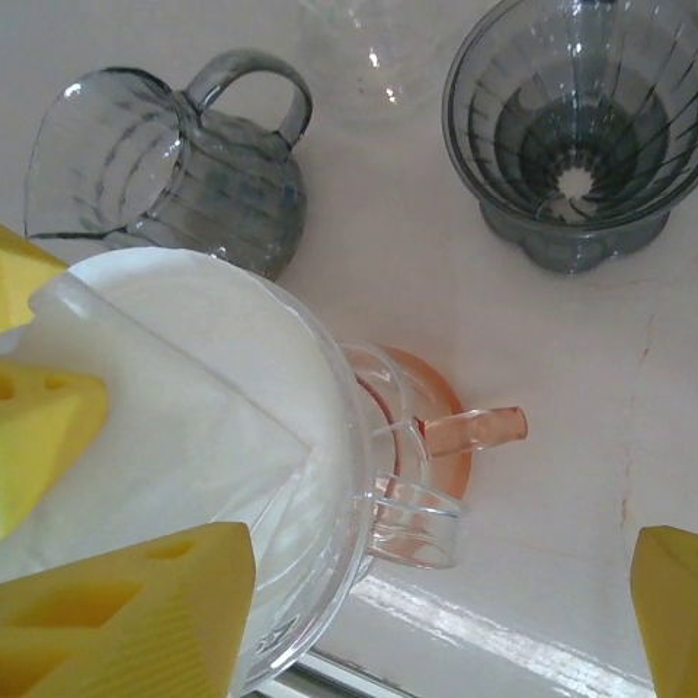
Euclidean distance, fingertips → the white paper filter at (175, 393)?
Approx. 8.2 centimetres
